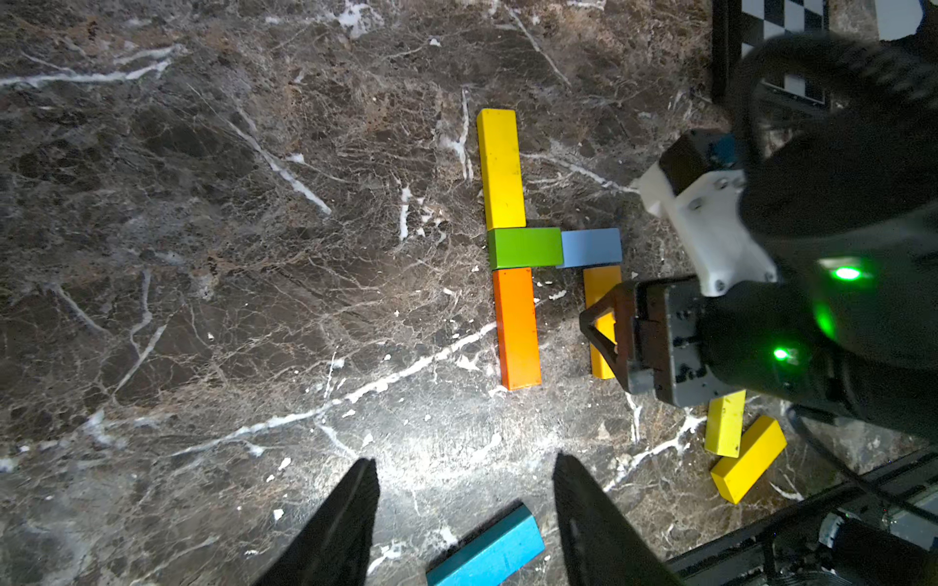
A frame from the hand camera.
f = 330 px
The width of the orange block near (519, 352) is 3 cm.
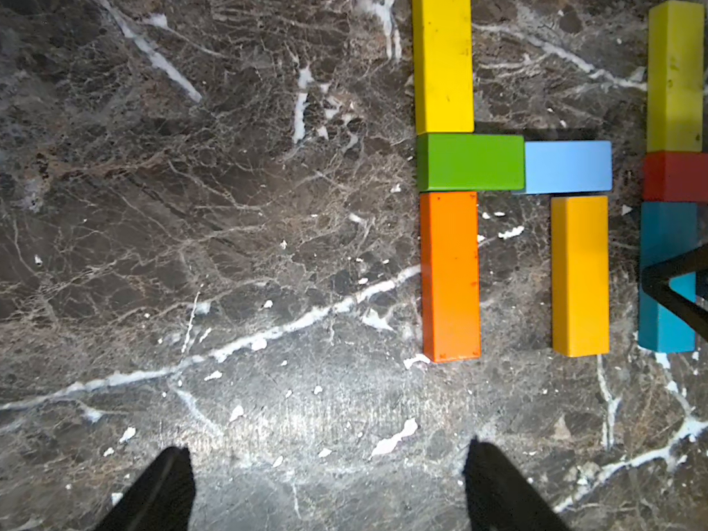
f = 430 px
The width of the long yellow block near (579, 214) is 3 cm.
